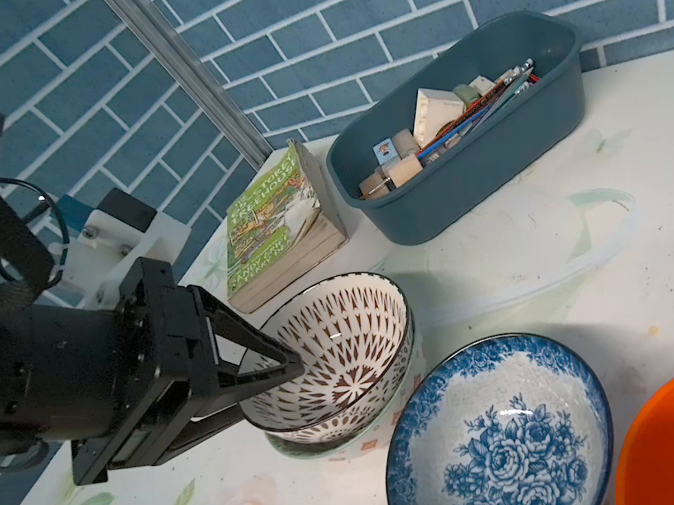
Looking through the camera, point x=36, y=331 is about 22 cm away.
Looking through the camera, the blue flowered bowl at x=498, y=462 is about 24 cm away.
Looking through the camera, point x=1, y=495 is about 61 cm away.
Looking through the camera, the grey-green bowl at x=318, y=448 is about 28 cm away.
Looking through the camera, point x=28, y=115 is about 66 cm away.
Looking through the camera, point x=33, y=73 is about 66 cm away.
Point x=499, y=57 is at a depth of 49 cm.
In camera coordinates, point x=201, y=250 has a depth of 77 cm.
